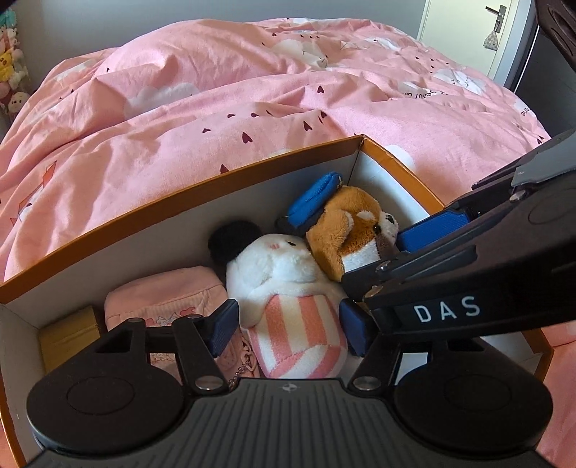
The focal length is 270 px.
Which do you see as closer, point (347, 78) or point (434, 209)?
point (434, 209)

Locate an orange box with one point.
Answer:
(179, 194)

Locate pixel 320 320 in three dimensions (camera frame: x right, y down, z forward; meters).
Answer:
(0.017, 0.044, 0.141)

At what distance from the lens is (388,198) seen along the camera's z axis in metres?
0.20

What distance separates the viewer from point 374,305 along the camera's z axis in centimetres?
8.5

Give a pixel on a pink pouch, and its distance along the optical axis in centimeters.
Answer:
(162, 298), 16.0 centimeters

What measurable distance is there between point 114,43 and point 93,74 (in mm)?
1204

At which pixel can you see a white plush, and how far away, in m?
(284,266), 0.157 m

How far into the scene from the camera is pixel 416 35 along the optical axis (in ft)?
5.57

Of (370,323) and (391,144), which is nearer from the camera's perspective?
(370,323)

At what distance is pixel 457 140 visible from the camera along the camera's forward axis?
0.778 feet

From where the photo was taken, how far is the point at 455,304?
0.177 feet

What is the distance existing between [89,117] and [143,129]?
0.13 meters

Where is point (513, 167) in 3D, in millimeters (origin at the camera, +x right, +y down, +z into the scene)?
(122, -39, 103)

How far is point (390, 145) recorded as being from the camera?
0.27 metres

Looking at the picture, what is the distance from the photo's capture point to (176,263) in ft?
0.58

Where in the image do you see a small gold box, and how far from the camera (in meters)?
[68, 334], 0.131 meters

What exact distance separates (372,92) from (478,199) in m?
0.34

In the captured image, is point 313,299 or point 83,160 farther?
point 83,160

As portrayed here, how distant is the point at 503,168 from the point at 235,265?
18.0 centimetres

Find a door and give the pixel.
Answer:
[468, 32]

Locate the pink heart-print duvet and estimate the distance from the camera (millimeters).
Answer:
(251, 90), 365 millimeters

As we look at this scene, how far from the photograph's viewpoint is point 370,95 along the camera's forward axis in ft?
1.20
